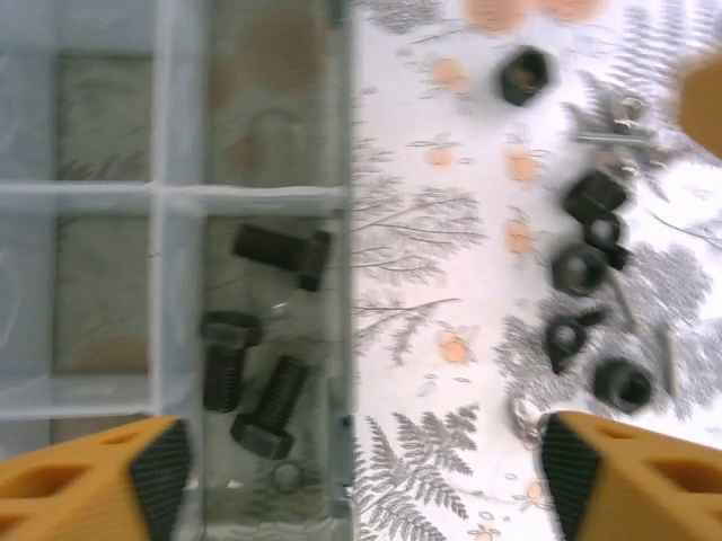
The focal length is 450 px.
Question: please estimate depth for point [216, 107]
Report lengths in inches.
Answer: Maybe 8.0 inches.

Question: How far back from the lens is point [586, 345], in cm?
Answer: 21.6 centimetres, roughly.

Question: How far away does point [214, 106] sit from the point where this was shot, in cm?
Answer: 20.4 centimetres.

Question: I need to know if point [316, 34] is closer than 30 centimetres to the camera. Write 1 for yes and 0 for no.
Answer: 1

